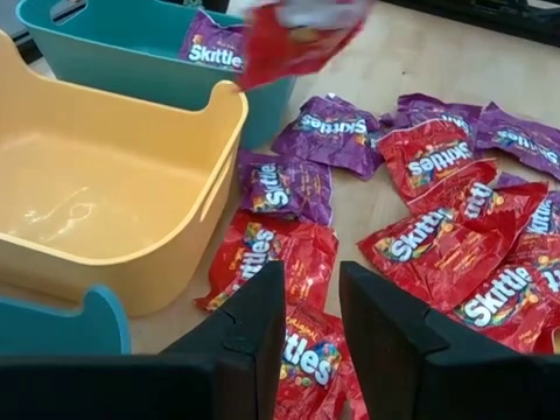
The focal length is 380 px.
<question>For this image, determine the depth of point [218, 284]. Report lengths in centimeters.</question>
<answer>Approximately 21.8 centimeters.</answer>
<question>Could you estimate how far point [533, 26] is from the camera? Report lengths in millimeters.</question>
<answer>503 millimeters or so.</answer>
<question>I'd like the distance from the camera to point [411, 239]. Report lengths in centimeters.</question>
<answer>Around 23.9 centimeters.</answer>
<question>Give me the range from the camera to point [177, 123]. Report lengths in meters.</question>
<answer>The camera is 0.255 meters from point [177, 123].</answer>
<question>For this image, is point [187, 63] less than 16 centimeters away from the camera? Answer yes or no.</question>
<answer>No.</answer>
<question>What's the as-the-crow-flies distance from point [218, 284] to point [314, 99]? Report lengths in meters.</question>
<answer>About 0.198 meters apart.</answer>
